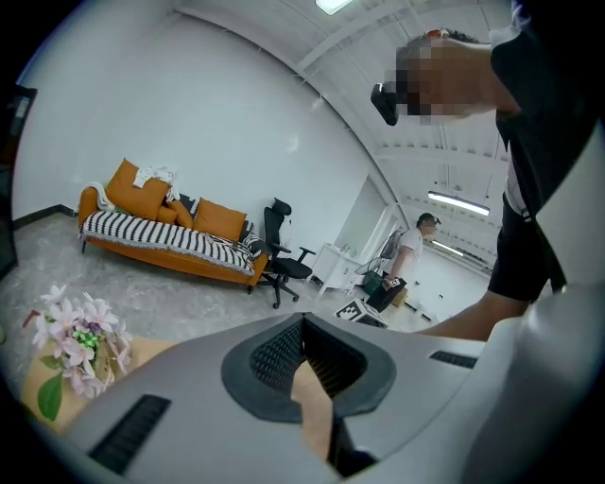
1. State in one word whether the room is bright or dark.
Bright
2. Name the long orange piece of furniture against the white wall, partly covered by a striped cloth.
A sofa
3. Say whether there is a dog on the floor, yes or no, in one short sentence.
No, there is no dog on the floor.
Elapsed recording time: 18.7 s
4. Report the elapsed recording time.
18.7 seconds
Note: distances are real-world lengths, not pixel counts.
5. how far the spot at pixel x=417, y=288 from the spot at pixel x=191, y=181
Approximately 6.95 m.
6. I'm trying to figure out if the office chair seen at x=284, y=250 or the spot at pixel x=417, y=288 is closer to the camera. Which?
The office chair seen at x=284, y=250.
